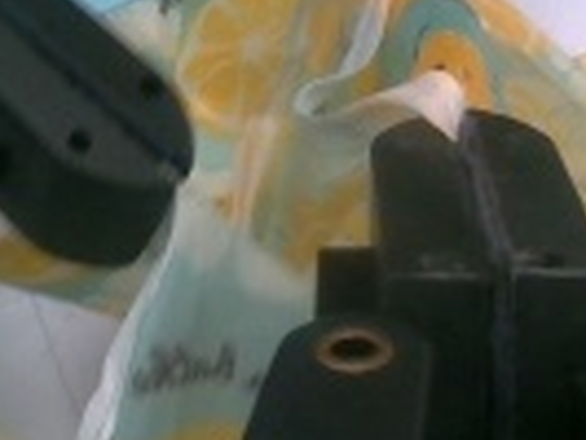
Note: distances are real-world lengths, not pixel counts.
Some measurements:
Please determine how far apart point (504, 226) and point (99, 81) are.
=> Around 53 mm, point to point.
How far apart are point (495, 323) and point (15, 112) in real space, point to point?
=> About 59 mm.
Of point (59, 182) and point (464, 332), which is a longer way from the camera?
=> Looks like point (59, 182).
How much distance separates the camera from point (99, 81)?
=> I'd estimate 114 mm.
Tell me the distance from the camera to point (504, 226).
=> Point (504, 226) sits about 87 mm away.
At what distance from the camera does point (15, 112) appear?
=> Its depth is about 108 mm.
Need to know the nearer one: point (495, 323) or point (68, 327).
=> Point (495, 323) is nearer.
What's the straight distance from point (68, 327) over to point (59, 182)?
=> Close to 269 mm.
